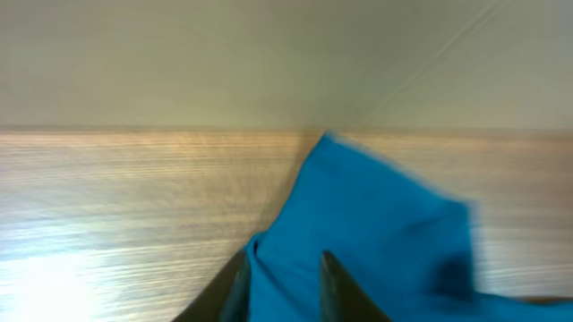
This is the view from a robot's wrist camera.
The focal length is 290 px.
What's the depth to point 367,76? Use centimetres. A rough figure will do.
21 centimetres
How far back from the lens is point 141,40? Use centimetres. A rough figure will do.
16 centimetres
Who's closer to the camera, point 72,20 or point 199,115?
Point 72,20
